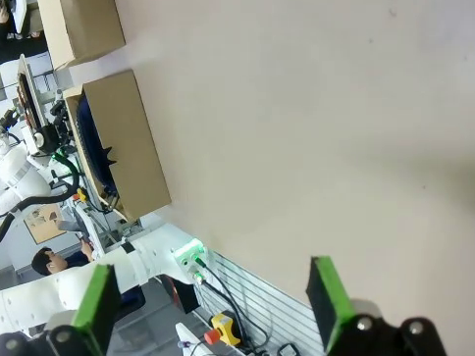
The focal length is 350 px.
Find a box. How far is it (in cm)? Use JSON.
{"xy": [116, 103], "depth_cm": 53.7}
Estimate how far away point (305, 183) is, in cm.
31.1
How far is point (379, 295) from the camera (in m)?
0.28
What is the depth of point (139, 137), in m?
0.57
